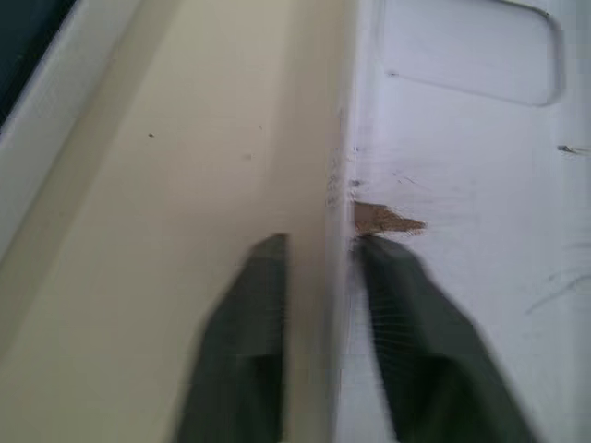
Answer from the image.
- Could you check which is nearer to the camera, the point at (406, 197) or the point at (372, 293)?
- The point at (372, 293)
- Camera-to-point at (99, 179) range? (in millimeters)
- 108 millimetres
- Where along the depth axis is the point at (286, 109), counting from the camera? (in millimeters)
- 124 millimetres
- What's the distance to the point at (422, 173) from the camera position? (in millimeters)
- 110 millimetres
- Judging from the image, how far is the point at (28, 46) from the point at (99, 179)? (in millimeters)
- 37 millimetres
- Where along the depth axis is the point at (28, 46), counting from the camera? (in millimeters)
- 91 millimetres
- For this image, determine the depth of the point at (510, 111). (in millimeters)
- 121 millimetres
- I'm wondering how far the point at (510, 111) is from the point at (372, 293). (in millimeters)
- 86 millimetres
